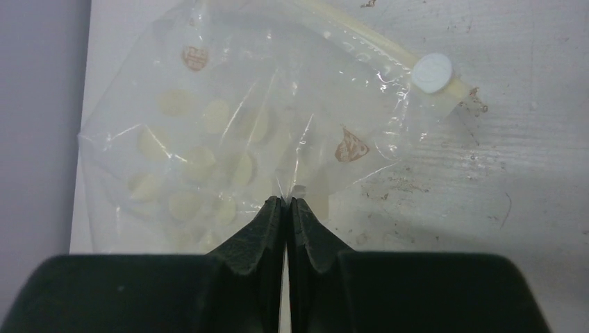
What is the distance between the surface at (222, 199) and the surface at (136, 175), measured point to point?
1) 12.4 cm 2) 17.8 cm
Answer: 1) 12.4 cm
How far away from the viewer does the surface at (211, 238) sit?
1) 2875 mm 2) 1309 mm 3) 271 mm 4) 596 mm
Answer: 3) 271 mm
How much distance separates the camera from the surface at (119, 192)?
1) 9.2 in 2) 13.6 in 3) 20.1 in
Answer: 2) 13.6 in
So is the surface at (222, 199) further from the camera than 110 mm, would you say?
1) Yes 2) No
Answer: 1) Yes
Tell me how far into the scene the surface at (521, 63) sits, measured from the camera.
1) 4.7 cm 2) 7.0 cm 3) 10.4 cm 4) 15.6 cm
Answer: 4) 15.6 cm
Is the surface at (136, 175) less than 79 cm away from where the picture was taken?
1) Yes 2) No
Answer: 1) Yes
